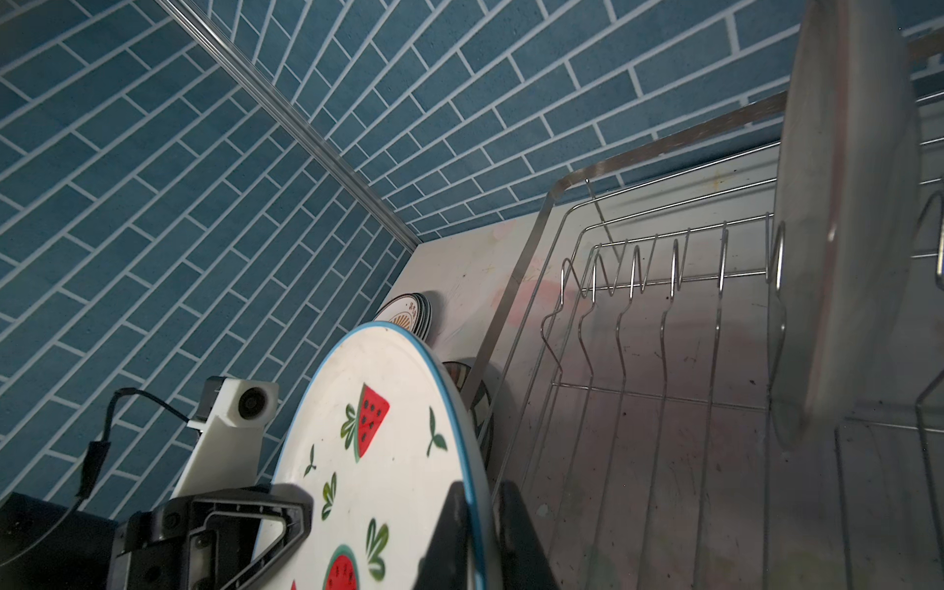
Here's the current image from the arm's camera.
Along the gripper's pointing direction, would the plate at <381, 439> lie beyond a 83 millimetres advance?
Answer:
no
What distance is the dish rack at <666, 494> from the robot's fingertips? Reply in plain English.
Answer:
216 millimetres.
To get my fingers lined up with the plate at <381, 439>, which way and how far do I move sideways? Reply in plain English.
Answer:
I'd say 43 millimetres left.
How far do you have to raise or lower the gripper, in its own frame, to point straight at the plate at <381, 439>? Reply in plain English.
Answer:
You'd move 30 millimetres down.
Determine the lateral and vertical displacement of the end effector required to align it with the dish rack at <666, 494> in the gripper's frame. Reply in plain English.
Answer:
You'd move 138 millimetres right and 135 millimetres down.
